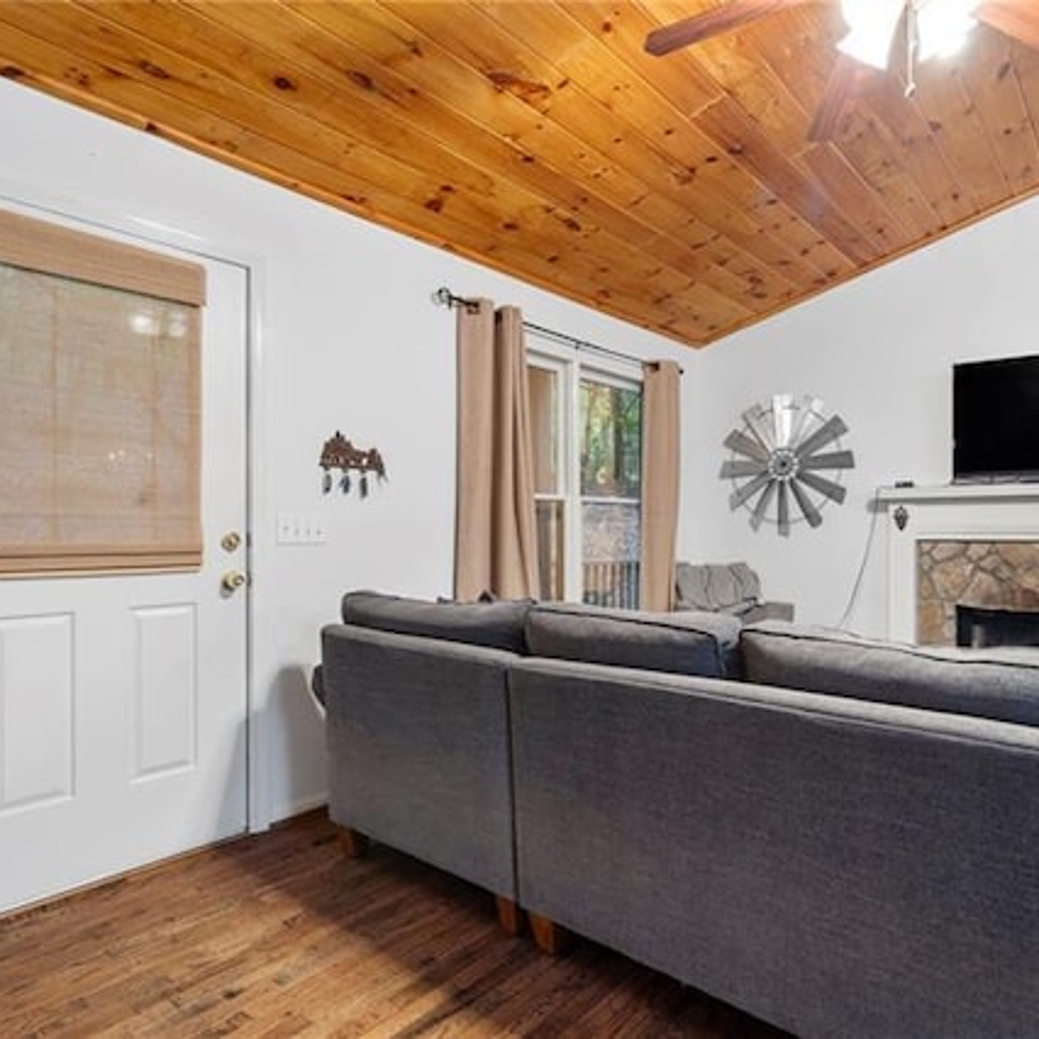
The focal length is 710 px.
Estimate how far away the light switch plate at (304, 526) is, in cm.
259.8
